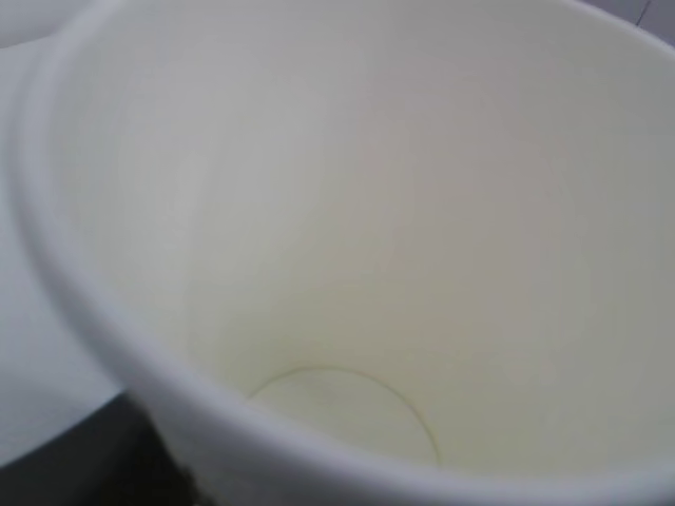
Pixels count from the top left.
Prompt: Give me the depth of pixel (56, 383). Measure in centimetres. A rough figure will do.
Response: 20

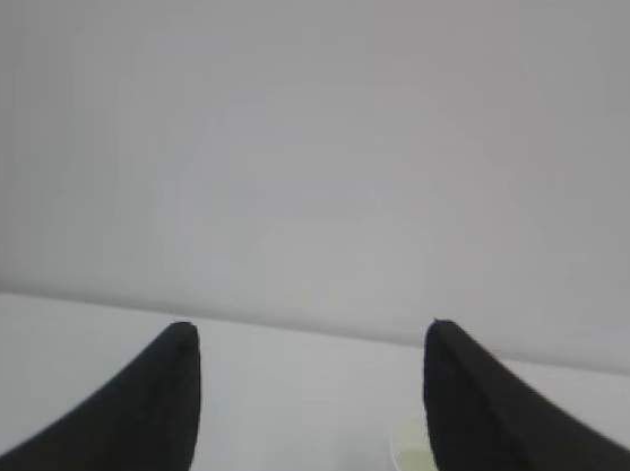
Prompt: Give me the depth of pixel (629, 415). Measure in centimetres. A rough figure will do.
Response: 71

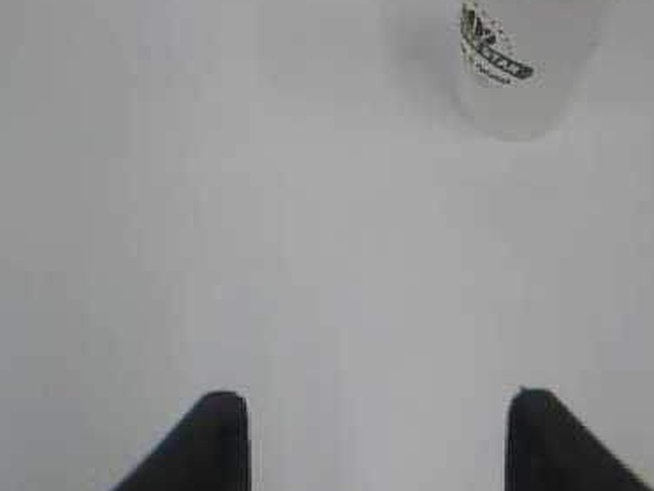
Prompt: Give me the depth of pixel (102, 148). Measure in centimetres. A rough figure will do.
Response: 44

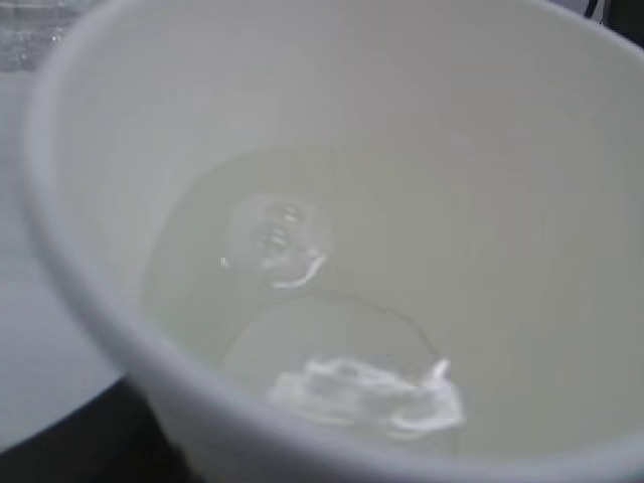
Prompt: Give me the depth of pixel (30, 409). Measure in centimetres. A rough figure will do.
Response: 17

